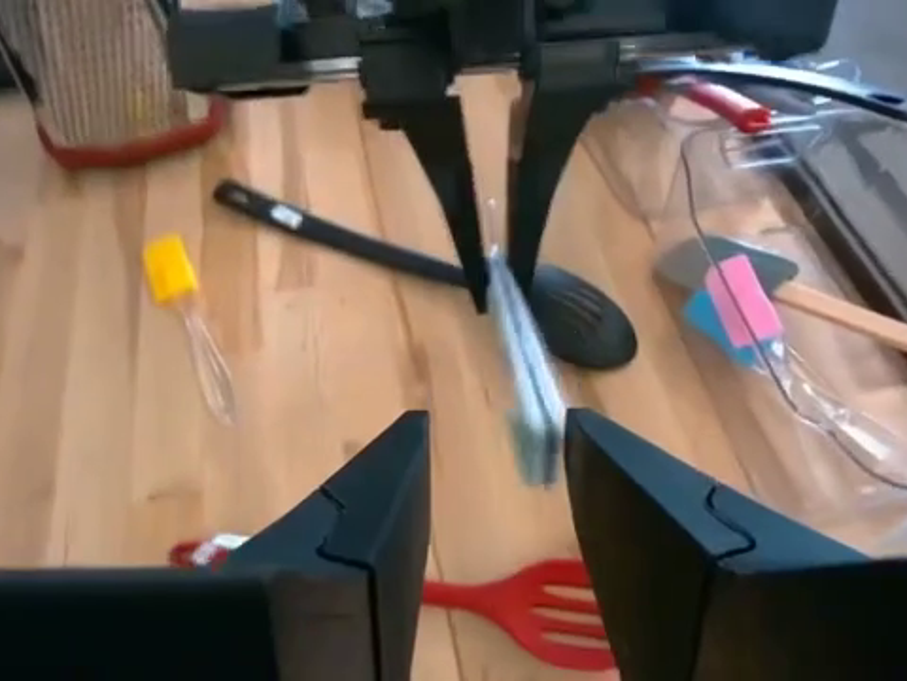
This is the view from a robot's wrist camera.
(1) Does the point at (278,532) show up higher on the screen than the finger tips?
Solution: No.
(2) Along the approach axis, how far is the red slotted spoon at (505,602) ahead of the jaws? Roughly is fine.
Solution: About 7 inches.
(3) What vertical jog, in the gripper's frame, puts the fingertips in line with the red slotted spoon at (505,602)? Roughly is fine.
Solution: 8 inches down.
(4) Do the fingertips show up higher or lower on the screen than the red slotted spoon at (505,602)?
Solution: Higher.
